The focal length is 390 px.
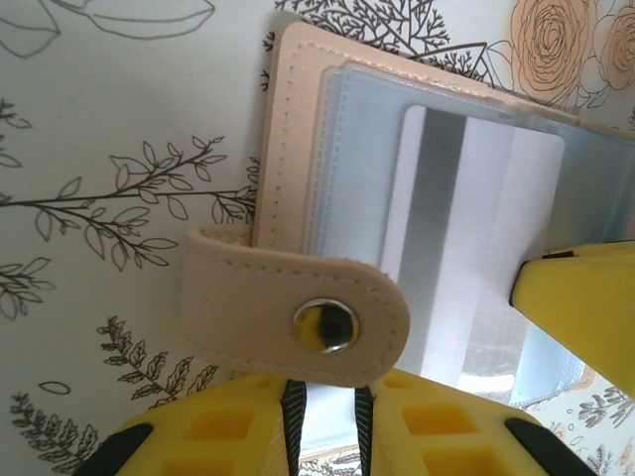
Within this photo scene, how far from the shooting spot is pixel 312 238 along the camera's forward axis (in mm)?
87

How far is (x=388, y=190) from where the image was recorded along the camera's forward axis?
0.304ft

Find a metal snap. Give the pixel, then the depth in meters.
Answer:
[326,326], 0.056 meters

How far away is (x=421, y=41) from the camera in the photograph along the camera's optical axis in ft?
0.30

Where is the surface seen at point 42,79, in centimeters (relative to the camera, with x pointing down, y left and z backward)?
(-2.5, 4.4, -6.0)

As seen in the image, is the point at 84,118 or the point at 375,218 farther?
the point at 375,218

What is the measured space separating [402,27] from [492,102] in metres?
0.04

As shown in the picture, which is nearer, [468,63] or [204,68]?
[204,68]

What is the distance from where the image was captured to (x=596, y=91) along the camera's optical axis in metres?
0.13

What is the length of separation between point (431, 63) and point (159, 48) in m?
0.06

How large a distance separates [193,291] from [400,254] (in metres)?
0.06

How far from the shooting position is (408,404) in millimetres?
68

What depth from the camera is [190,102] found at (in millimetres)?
71

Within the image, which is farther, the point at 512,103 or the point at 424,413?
the point at 512,103

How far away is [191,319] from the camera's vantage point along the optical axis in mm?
63

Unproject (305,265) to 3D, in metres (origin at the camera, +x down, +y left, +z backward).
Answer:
(0.004, 0.002, -0.055)

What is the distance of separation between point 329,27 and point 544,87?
0.08 m

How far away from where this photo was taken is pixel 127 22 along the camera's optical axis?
0.208 ft
